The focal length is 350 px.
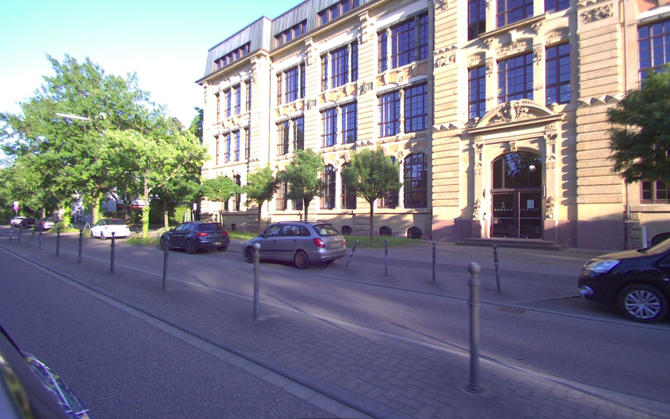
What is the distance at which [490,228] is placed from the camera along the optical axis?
19413 mm

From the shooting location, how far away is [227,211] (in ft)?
115

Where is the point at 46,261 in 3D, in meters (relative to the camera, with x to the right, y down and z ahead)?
(-9.03, 1.63, 11.08)

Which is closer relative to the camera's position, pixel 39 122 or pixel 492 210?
pixel 492 210

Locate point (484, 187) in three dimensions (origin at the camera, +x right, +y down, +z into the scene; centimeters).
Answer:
(859, -113, 1933)

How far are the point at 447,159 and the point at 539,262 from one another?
10.1m

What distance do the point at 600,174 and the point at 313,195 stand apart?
14.3m

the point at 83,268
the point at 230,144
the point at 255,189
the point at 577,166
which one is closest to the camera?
the point at 83,268

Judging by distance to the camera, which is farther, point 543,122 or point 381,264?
point 543,122

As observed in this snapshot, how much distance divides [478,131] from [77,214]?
72544mm

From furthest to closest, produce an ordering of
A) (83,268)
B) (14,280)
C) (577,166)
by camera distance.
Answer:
1. (577,166)
2. (83,268)
3. (14,280)

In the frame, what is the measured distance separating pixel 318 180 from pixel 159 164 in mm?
11480

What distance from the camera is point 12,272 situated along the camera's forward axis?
355 inches

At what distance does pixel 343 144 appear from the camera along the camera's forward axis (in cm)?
2718

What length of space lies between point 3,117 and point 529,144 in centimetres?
3357

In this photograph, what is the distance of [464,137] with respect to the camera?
20143mm

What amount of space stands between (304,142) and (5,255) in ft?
67.1

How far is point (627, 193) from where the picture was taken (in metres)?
15.6

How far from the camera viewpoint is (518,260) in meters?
12.6

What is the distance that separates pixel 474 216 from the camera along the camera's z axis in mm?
19115

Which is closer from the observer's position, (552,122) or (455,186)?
(552,122)

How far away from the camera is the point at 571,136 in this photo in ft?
55.0

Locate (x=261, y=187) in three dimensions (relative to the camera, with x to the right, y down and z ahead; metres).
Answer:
(-4.64, -1.38, 23.79)
